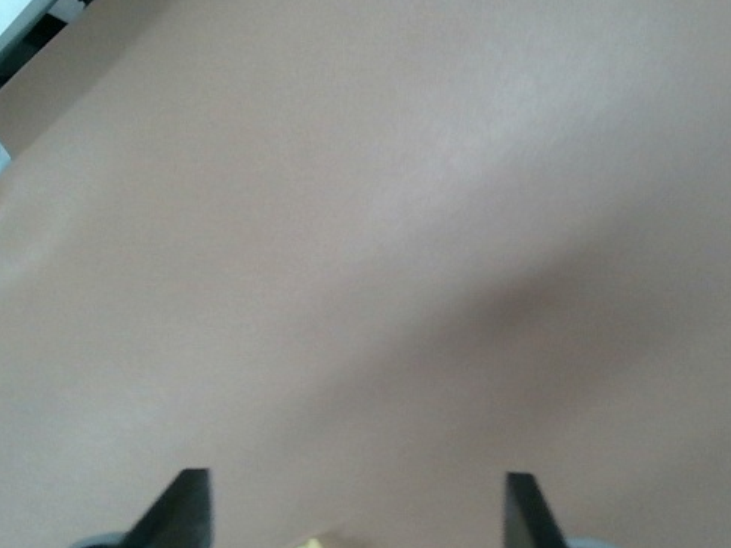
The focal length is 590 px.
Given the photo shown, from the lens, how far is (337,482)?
428 mm

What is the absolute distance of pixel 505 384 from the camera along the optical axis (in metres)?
0.385

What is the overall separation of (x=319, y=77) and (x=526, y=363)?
0.753 ft

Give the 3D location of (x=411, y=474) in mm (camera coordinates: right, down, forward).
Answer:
(33, 143, 413)

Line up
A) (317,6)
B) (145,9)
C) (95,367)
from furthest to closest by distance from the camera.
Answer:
1. (95,367)
2. (145,9)
3. (317,6)

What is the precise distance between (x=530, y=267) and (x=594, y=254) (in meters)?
0.040

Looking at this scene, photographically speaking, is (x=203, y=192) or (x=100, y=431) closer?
(x=203, y=192)

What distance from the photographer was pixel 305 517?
43.9cm

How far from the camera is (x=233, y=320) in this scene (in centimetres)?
42.4

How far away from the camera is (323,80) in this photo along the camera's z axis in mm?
380

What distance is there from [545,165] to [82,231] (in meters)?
0.332

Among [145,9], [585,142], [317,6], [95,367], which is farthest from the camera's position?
[95,367]

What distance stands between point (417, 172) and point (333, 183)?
5.7 centimetres

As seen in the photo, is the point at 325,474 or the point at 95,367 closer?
the point at 325,474

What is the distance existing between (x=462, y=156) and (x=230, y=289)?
18.7cm

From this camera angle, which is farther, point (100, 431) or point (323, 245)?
point (100, 431)

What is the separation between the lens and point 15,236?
0.456 m

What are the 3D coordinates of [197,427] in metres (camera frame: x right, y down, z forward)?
(-0.127, 0.116, 0.447)

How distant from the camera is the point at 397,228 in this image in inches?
15.14

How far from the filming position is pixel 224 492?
0.452 metres

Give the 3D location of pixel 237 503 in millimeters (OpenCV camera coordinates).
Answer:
(-97, 176, 450)

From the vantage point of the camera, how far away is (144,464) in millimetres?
464

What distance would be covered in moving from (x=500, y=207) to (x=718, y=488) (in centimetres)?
23.2
